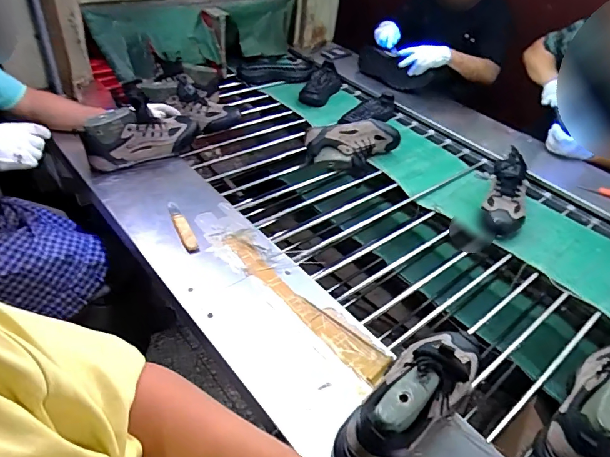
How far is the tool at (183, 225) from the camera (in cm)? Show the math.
Opposite edges: (170, 202), (194, 253)
True span across the view ≈ 12.1 cm
Span in pixels = sqrt((194 - 170)^2 + (253 - 202)^2) = 56 px
Focal length ≈ 430 px
Depth = focal length * true span / span in pixels = 430 * 12.1 / 56 = 92.9 cm
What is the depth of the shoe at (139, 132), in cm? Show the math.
Opposite edges: (85, 151), (196, 122)
True span across the view ≈ 29.1 cm
Span in pixels = sqrt((196 - 85)^2 + (151 - 122)^2) = 115 px
Depth = focal length * true span / span in pixels = 430 * 29.1 / 115 = 108.8 cm
